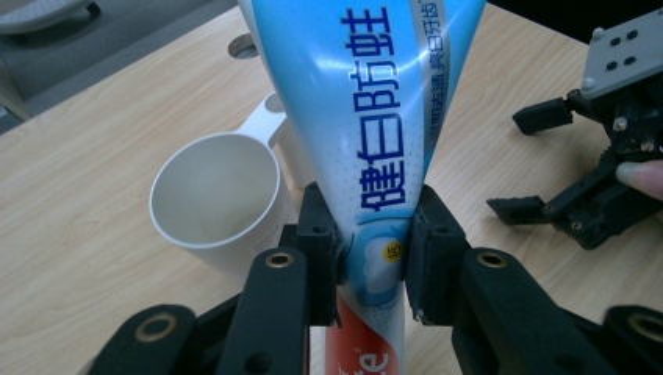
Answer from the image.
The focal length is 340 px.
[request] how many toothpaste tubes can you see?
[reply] There is one toothpaste tube.
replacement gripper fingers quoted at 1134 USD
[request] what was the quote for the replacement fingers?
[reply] The replacement fingers were quoted at 1134 USD.
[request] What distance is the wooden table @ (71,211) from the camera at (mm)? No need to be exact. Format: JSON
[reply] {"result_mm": 312}
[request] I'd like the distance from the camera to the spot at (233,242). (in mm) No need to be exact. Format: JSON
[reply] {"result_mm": 174}
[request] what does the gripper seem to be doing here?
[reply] It seems to be picking up or moving a toothpaste tube, possibly to put it in the cup.
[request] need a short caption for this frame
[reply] A black gripper holds a toothpaste tube above a light wood tabletop, with a white cup nearby.
